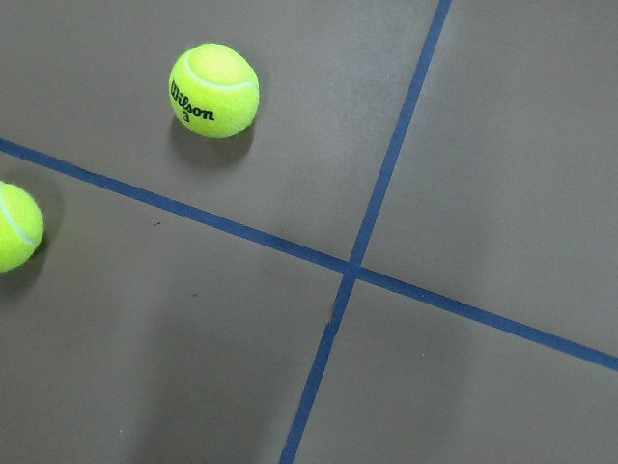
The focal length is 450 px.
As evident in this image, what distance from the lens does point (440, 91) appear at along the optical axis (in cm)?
38.1

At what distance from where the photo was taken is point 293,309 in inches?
13.74

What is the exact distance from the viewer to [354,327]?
0.348 m

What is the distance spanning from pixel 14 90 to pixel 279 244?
0.860 feet

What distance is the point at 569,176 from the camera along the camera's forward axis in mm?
371

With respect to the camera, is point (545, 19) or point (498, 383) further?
point (545, 19)

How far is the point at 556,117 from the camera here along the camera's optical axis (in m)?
0.379

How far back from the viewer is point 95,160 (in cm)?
36.8

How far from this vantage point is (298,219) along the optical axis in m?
0.361

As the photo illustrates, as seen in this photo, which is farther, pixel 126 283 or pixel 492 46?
pixel 492 46

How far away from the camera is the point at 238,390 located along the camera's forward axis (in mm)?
339

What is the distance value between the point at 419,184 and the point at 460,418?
7.24 inches

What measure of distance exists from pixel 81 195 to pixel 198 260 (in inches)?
4.35

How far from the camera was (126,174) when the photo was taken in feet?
1.201

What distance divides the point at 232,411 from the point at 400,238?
0.186m

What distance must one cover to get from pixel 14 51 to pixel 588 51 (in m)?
0.500

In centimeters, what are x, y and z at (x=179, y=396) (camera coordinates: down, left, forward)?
(12.6, 9.9, 33.7)

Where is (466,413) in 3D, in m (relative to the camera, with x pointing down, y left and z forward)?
(0.138, -0.118, 0.337)

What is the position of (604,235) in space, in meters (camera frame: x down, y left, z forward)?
(0.004, -0.240, 0.362)

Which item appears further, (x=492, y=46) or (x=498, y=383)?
(x=492, y=46)

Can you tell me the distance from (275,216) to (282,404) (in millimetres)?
145
